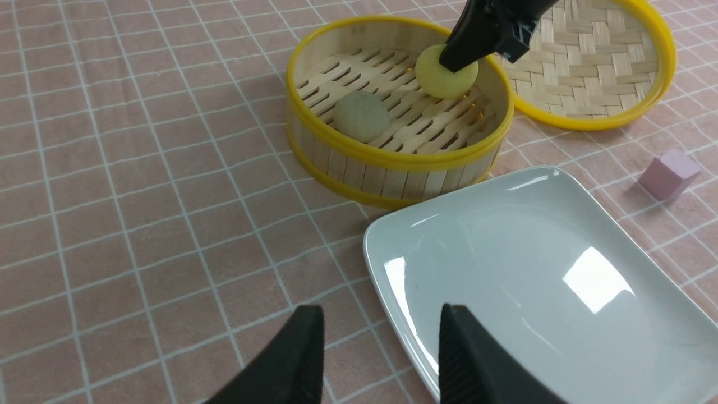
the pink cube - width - 4 centimeters
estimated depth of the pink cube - 49 centimeters
